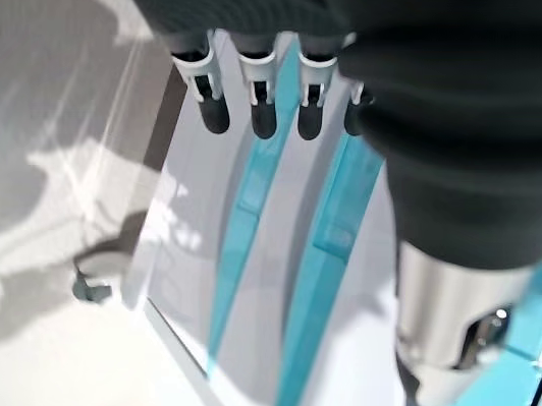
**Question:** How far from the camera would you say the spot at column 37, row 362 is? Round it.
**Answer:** approximately 0.56 m

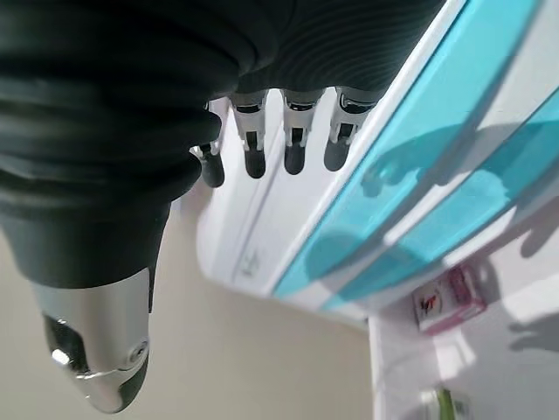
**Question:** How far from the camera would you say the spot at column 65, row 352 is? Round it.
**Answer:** approximately 0.06 m

